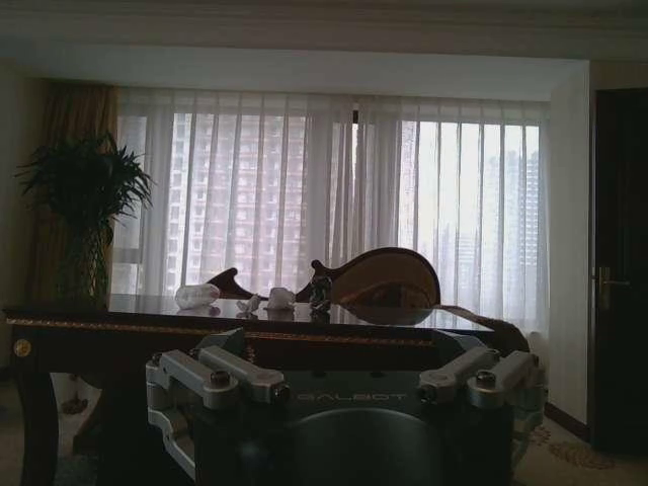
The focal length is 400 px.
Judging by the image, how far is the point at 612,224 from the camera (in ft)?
7.057

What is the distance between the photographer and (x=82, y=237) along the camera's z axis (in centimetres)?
247.4

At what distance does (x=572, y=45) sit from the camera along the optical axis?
7.594 feet

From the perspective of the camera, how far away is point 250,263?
3.187 m

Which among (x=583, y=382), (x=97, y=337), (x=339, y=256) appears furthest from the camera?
(x=339, y=256)

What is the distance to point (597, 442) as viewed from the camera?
2.136 meters

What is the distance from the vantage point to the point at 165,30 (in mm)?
2375

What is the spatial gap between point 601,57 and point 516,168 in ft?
3.348

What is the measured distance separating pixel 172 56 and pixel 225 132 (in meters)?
0.798

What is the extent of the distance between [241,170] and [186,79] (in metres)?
0.776

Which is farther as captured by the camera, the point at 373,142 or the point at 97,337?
the point at 373,142

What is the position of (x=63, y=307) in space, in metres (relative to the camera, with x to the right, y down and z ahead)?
(-0.649, 0.157, 0.993)

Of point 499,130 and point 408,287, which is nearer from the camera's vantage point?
point 408,287

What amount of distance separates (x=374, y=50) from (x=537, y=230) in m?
1.956

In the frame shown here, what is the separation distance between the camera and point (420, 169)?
323.2 cm

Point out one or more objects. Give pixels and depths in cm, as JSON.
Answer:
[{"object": "can", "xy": [321, 292], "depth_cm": 113.5}, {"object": "bottle", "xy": [197, 296], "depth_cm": 110.6}]

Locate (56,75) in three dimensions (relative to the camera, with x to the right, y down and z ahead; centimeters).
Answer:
(-197.5, -127.5, 294.0)

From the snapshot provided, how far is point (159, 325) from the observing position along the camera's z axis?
3.036 ft
